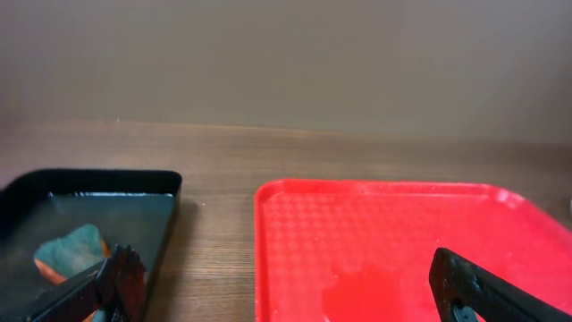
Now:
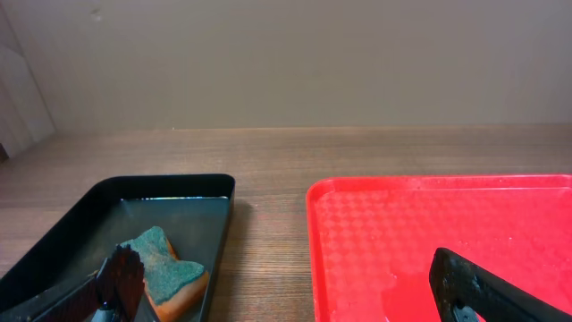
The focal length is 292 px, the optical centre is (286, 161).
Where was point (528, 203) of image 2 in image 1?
[454, 209]
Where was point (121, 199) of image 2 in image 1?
[49, 194]
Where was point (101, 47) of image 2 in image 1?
[33, 22]
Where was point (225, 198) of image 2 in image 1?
[170, 196]
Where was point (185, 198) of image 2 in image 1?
[125, 194]
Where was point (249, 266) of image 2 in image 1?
[192, 267]
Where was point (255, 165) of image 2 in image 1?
[204, 163]
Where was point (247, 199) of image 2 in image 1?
[193, 197]
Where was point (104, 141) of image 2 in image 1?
[32, 128]
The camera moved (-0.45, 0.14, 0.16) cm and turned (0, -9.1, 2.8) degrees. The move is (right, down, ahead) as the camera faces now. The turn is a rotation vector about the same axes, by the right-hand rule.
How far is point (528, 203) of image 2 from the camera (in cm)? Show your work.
Same point in image 1: (454, 209)
Lens distortion: small
Corrected for the turn = (454, 209) rotated by (0, 9.1, -2.8) degrees = (525, 204)
Parallax in x = 525 - 528 = -3 px, too small to triangulate
Depth ≈ 37.3 cm
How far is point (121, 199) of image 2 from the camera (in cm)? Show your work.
Same point in image 1: (49, 194)
Lens distortion: small
Corrected for the turn = (49, 194) rotated by (0, 9.1, -2.8) degrees = (119, 200)
Parallax in x = 119 - 121 = -2 px, too small to triangulate
Depth ≈ 39.9 cm
